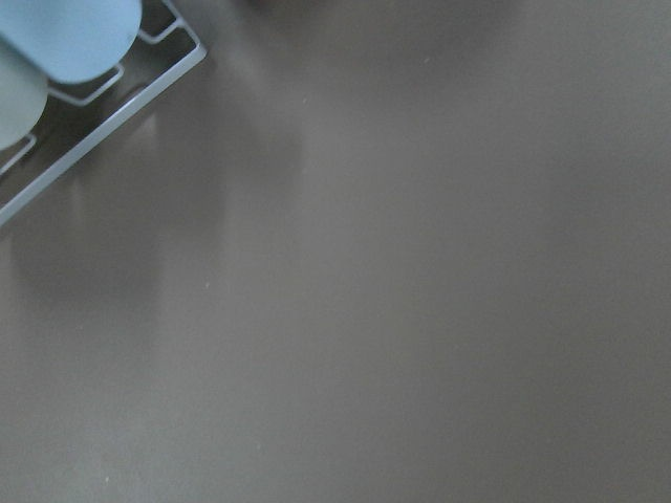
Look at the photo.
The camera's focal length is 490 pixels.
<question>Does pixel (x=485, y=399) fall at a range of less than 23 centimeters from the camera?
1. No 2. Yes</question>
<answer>1.</answer>
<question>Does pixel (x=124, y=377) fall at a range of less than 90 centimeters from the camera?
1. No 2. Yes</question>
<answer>2.</answer>
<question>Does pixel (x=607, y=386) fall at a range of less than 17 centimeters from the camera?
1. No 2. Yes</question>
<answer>1.</answer>
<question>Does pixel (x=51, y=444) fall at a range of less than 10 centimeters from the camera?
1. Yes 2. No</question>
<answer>2.</answer>
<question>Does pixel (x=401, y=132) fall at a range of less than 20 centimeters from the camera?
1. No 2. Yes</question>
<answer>1.</answer>
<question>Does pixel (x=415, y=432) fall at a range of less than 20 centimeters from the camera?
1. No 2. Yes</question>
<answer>1.</answer>
